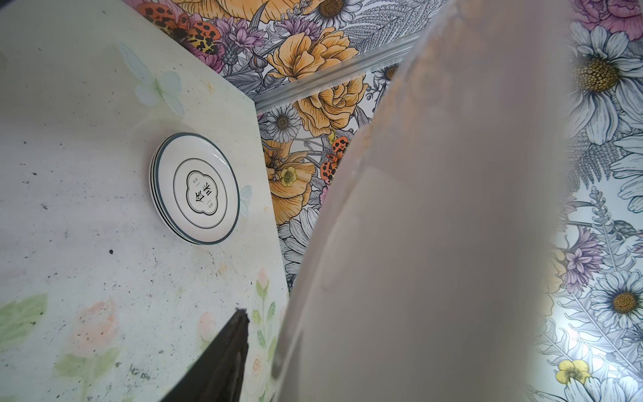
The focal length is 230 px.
> how far till the fingertips are even with the white plate at (193, 175)
In cm, please. No need to be exact. Reply in plain English.
Approximately 30 cm.
> What lateral correction lines the TCP up with the white plate at (193, 175) in cm? No need to be exact. Reply in plain English.
It's 20 cm left.
